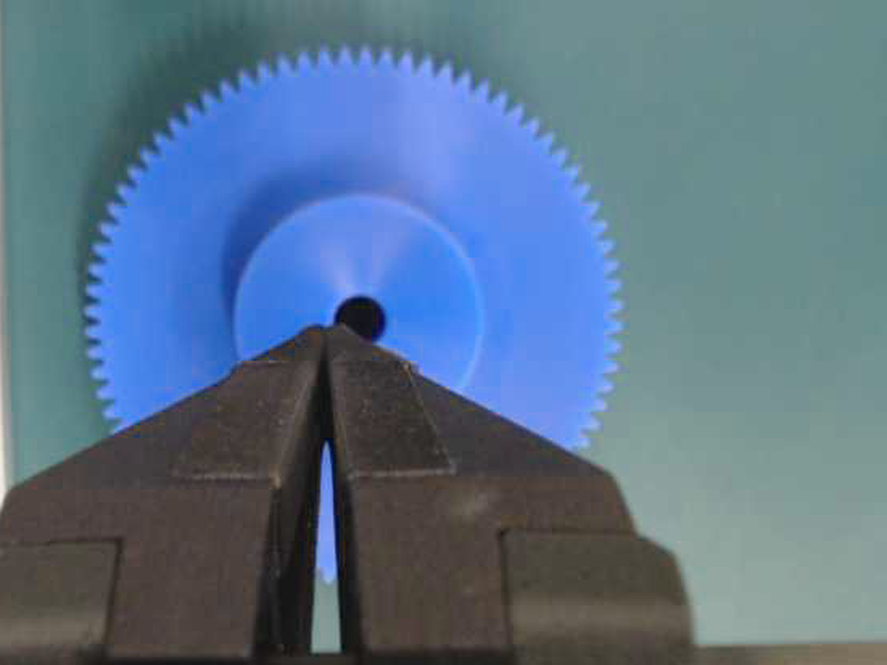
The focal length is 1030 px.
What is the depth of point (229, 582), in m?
0.09
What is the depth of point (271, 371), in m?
0.14
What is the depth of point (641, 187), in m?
0.26
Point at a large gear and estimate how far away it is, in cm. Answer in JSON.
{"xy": [499, 213], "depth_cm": 25.0}
